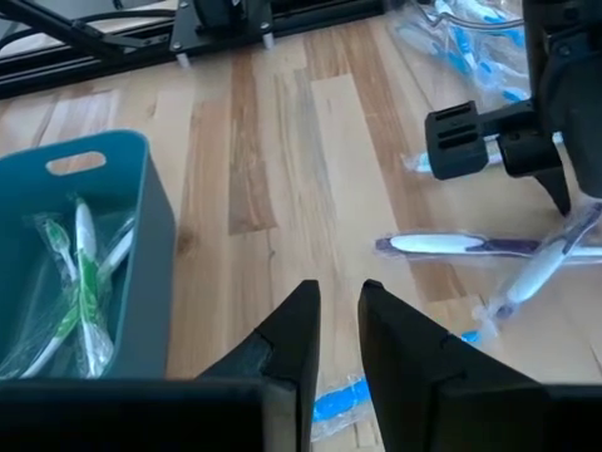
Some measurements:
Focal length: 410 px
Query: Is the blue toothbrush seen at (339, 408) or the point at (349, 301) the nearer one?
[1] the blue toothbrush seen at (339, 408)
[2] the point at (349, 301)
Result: [1]
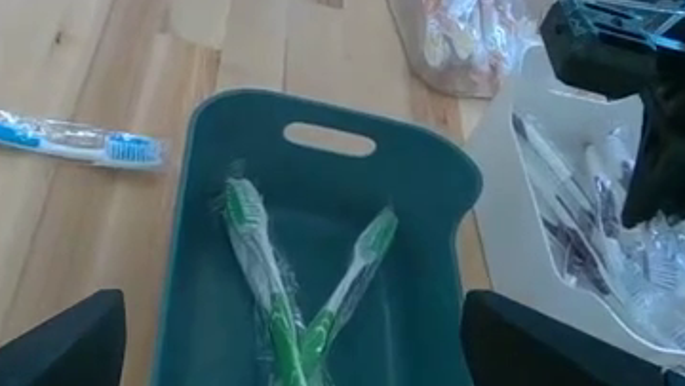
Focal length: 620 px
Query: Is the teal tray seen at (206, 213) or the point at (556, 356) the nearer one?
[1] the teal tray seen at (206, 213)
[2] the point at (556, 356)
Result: [2]
